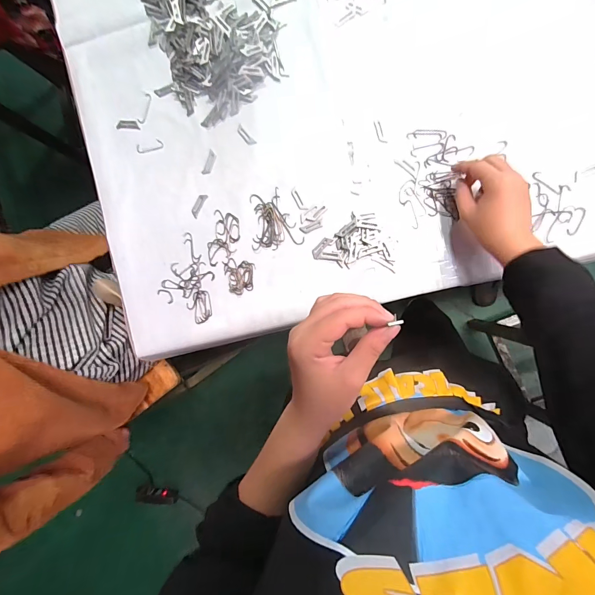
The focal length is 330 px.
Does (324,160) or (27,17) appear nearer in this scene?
(324,160)

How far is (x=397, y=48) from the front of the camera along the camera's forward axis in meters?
0.439

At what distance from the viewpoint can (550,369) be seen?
31.7cm

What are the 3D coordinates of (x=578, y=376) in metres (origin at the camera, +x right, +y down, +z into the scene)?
(0.243, 0.068, 0.285)

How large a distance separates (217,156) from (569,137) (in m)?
0.456

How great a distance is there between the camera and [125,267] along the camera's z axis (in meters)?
0.490

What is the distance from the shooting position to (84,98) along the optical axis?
0.496m

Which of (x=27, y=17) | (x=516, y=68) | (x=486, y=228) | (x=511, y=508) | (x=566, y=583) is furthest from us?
(x=27, y=17)

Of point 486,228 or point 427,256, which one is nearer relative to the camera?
point 486,228

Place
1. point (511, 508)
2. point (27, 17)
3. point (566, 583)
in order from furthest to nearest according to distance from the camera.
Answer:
point (27, 17), point (511, 508), point (566, 583)

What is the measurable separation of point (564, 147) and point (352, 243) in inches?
11.14

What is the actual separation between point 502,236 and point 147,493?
148.9cm

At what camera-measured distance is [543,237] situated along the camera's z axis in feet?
1.346

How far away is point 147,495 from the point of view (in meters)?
1.254

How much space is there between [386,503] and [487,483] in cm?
5.7

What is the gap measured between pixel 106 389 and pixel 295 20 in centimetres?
60.2

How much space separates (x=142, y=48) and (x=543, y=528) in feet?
2.205

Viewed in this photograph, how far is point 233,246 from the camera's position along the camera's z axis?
0.470m

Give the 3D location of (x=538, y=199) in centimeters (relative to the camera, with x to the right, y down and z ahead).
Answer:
(30.0, -12.2, 41.2)

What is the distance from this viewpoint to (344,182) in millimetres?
448

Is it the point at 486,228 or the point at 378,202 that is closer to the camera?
the point at 486,228

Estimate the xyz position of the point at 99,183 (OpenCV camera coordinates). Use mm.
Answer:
(-296, -170, 497)

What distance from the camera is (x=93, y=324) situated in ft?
1.670
